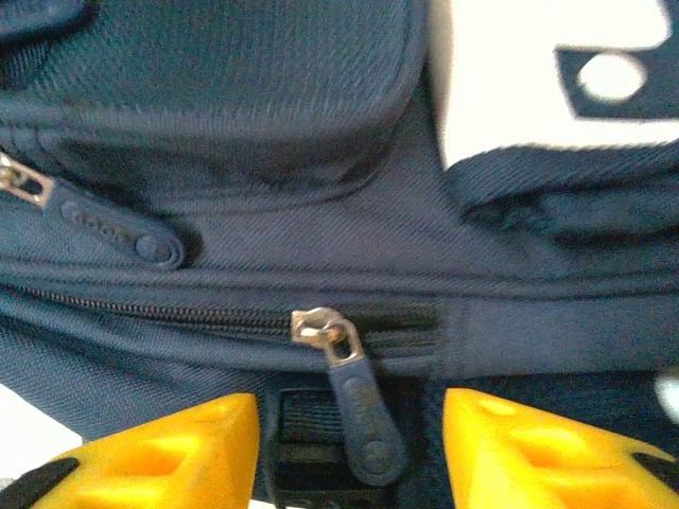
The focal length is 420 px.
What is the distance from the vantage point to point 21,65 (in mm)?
93

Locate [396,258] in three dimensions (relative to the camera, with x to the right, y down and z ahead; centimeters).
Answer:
(1.4, 0.0, 9.9)

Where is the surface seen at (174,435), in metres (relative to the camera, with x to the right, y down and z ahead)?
(-0.028, 0.030, 0.071)

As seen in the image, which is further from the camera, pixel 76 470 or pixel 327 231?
pixel 327 231

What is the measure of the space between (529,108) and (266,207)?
0.067 metres

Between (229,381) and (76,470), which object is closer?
(76,470)

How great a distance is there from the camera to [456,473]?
83 mm

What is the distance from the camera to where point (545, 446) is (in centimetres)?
7.0

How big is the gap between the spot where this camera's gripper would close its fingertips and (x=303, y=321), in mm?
23

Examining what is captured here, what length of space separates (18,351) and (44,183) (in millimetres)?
43

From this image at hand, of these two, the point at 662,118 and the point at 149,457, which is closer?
the point at 149,457

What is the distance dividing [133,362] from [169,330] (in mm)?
13

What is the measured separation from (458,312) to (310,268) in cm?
3.7

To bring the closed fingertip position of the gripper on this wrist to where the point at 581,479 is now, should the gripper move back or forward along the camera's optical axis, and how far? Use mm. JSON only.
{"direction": "back", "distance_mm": 36}

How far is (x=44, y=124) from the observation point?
0.280 ft

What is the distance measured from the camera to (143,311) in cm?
10.2

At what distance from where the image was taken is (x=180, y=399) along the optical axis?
0.101 meters

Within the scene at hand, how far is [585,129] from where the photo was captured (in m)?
0.097

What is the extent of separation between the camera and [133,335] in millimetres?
102

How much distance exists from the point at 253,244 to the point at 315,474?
56 millimetres

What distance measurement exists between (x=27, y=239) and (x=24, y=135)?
28 mm

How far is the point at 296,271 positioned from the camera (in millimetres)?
99

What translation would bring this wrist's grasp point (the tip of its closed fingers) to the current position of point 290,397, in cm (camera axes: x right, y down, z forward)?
(-1.4, -0.1, 0.8)

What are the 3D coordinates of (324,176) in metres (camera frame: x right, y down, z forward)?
(-0.004, -0.020, 0.099)

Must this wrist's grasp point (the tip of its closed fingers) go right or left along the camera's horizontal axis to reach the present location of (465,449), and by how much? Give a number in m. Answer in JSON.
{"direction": "right", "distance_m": 0.021}
